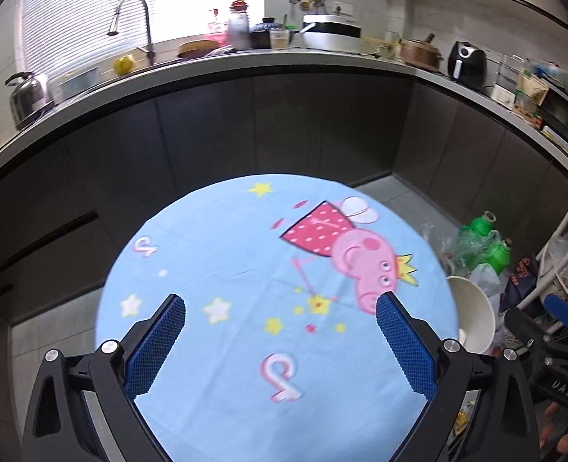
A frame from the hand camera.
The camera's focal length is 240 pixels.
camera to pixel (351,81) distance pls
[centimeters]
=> about 90.4 centimeters
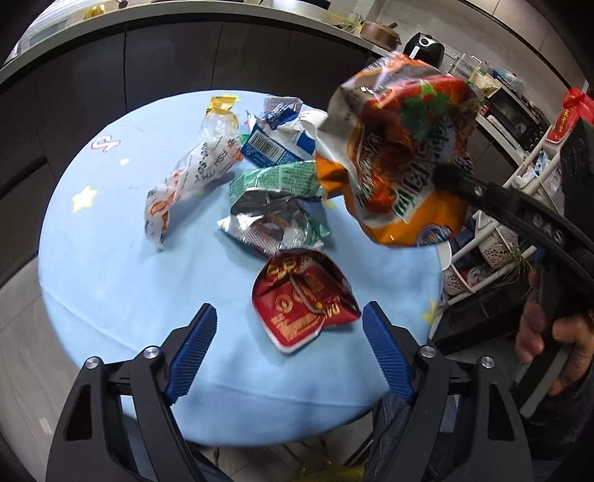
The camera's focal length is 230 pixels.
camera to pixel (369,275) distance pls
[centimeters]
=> about 23.2 centimeters
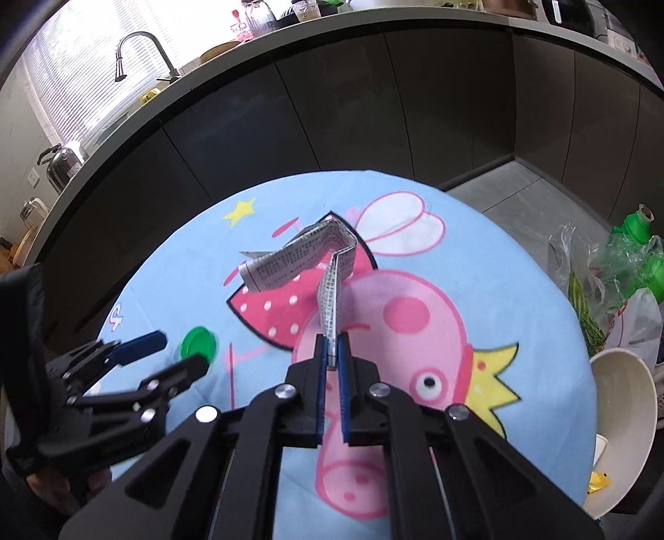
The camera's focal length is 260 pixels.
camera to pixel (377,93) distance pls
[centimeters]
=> about 62.3 centimeters
